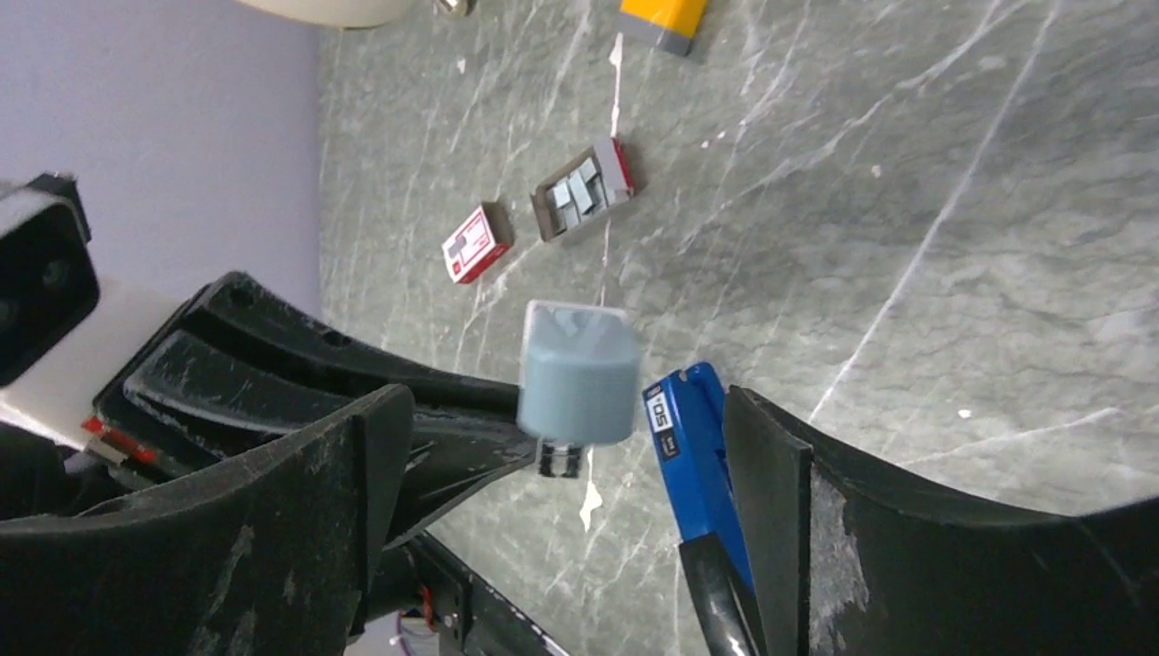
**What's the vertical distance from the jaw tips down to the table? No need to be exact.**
around 0.18 m

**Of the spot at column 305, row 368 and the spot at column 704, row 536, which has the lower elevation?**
the spot at column 704, row 536

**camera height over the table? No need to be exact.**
around 0.27 m

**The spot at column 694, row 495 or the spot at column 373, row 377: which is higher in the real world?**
the spot at column 373, row 377

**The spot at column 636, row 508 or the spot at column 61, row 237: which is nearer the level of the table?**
the spot at column 636, row 508

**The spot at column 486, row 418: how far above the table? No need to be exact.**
around 0.16 m

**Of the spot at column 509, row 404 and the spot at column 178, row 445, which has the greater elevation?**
the spot at column 178, row 445

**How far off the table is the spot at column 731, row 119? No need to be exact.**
around 0.00 m

